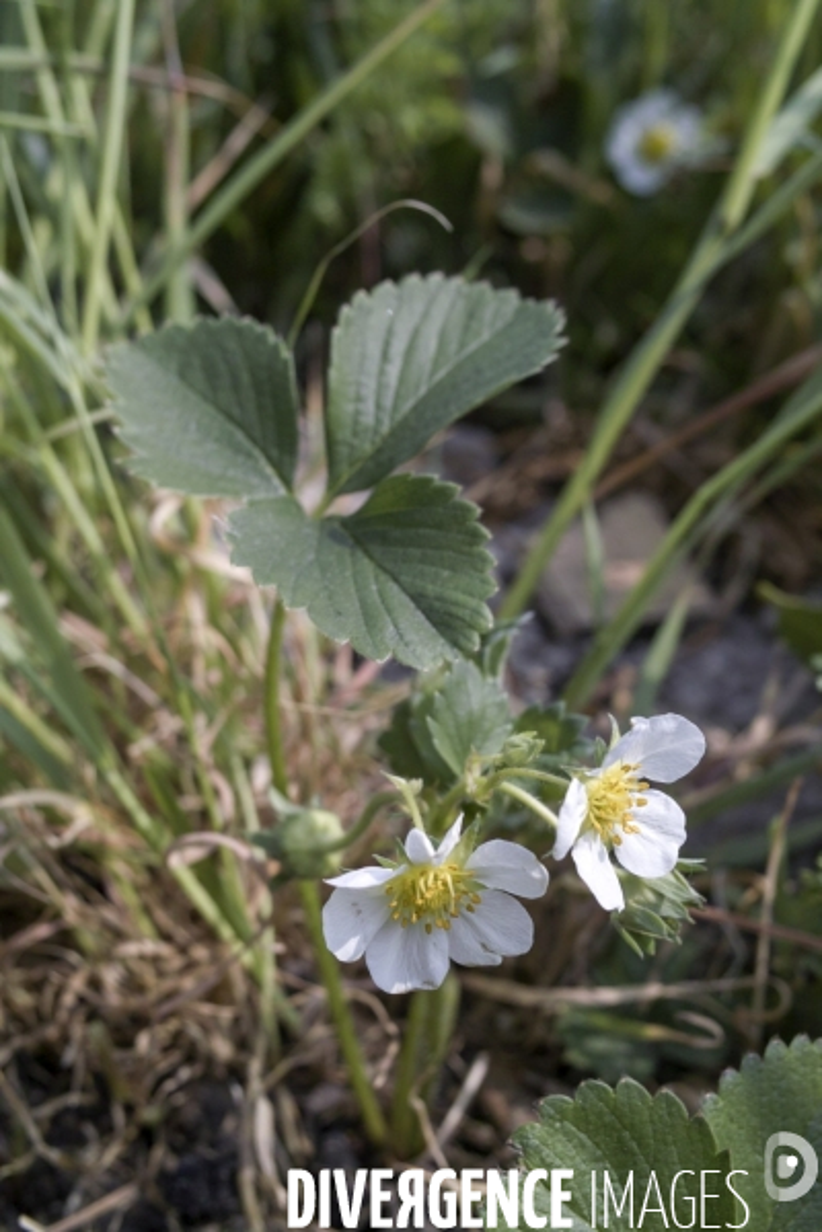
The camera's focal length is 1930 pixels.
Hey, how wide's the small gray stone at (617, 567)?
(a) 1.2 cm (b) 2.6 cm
b
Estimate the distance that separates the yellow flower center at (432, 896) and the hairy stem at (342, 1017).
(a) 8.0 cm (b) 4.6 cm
b
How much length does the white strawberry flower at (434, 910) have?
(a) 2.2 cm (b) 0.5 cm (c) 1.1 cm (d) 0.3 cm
a
